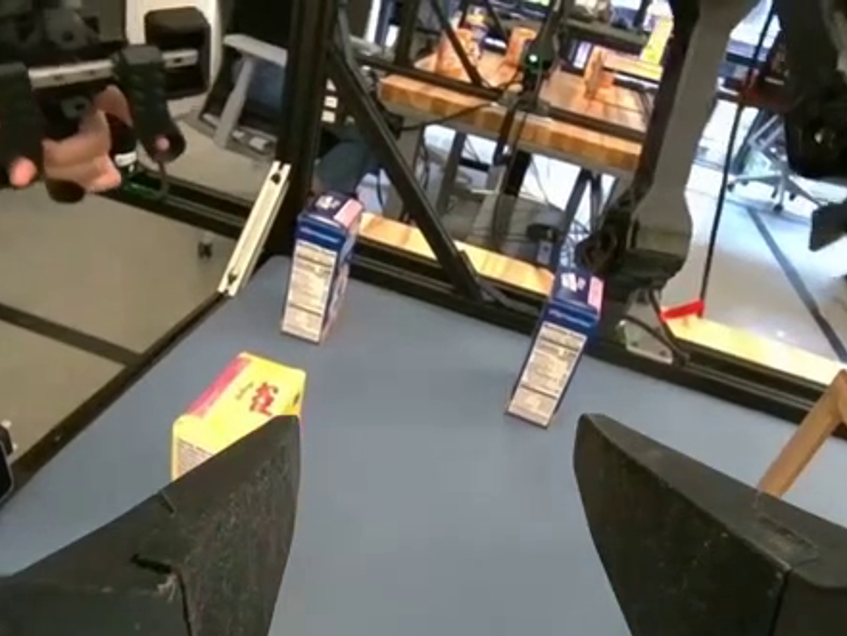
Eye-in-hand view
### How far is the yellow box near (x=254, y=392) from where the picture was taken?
12.5 inches

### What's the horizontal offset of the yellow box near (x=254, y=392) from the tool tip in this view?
3.2 inches to the left

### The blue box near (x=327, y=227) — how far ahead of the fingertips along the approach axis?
16.1 inches

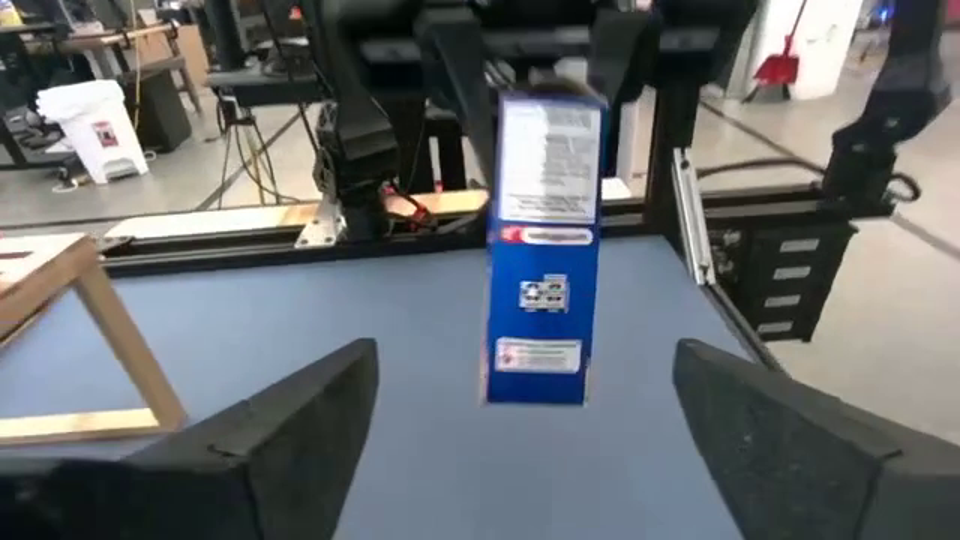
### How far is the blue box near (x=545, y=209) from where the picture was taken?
6.8 inches

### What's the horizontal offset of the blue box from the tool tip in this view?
0.4 inches to the right

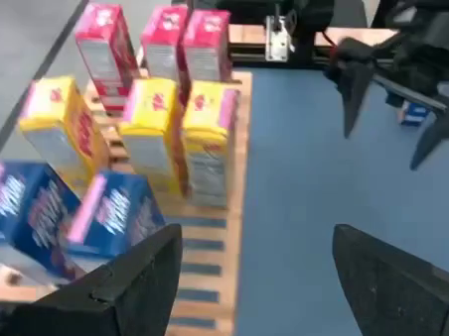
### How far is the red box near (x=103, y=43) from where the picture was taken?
14.4 inches

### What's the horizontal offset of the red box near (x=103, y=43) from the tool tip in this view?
6.1 inches to the left

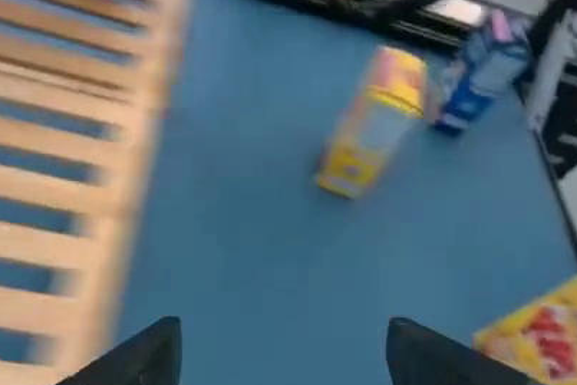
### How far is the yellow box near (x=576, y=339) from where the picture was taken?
12.6 inches

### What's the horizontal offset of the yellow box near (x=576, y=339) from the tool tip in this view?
8.7 inches to the right

